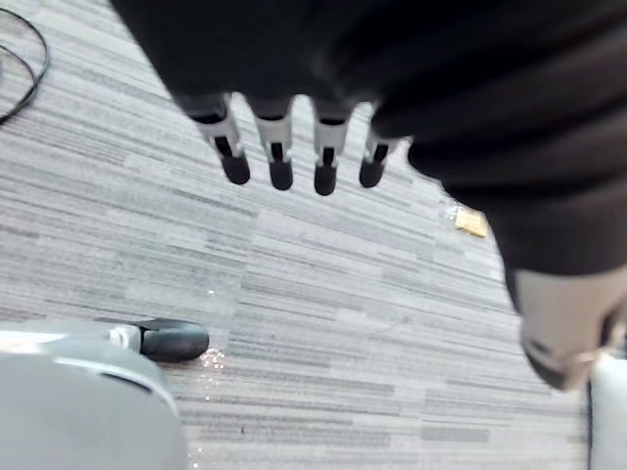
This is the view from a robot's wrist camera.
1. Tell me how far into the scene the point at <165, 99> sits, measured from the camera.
589 mm.
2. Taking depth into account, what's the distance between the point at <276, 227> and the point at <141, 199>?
256 mm.
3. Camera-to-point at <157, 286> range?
533 mm.
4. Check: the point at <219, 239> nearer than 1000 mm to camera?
Yes.
